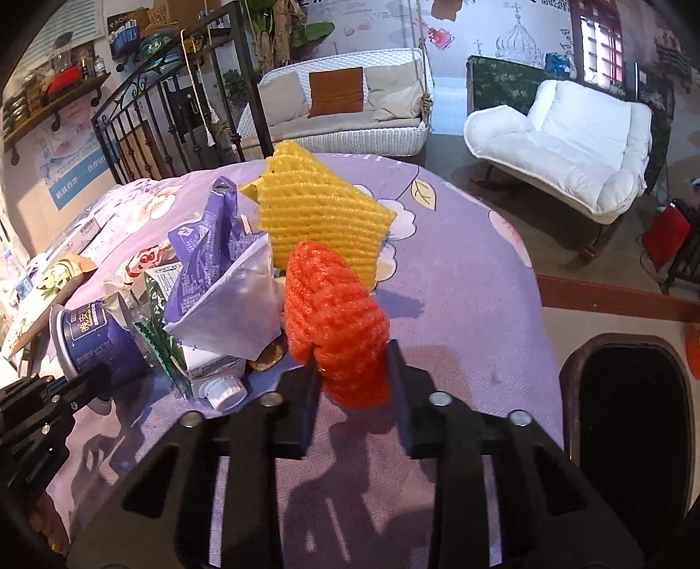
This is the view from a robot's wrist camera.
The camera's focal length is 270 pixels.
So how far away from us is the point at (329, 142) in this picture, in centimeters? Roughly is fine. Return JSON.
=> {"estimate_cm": 118}
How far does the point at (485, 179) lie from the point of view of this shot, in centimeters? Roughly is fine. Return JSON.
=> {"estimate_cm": 112}
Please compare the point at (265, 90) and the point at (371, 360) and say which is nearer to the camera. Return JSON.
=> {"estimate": "point at (371, 360)"}
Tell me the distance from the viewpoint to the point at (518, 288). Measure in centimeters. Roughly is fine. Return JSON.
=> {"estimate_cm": 17}
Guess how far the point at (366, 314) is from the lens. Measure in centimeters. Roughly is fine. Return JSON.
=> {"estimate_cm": 10}
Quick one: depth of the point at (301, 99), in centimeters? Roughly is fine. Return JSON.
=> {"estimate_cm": 148}
